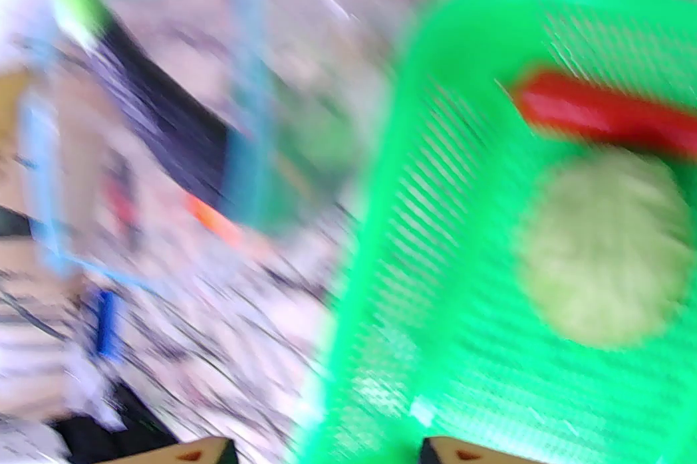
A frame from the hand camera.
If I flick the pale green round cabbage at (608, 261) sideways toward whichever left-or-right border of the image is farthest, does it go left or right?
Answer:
left
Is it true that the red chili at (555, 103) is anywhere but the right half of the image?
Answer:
no
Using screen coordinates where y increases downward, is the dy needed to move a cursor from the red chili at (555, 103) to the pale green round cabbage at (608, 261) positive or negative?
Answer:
positive
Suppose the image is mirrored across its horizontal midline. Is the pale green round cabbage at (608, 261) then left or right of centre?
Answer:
right
